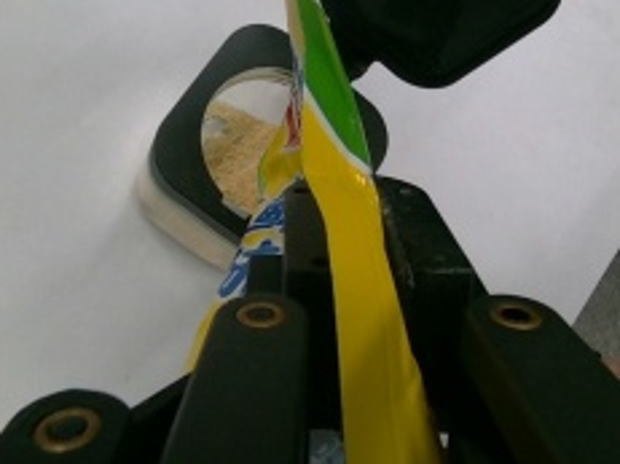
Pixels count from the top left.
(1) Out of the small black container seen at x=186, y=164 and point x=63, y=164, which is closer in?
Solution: That's the small black container seen at x=186, y=164.
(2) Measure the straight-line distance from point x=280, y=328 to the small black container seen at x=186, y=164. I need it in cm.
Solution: I get 13.2 centimetres.
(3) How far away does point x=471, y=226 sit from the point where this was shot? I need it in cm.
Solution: 33.6 centimetres, roughly.
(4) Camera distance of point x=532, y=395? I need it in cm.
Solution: About 6.3 centimetres from the camera.
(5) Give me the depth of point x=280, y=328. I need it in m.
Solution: It's 0.075 metres away.
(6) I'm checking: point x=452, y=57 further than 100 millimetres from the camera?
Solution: Yep.
